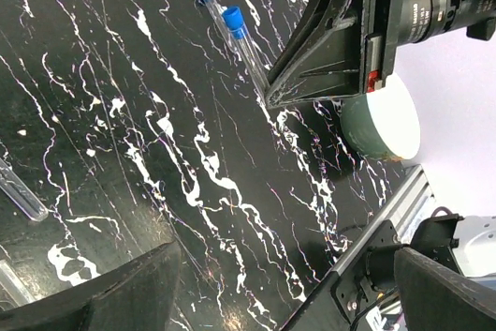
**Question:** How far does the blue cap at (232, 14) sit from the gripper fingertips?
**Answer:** 184 millimetres

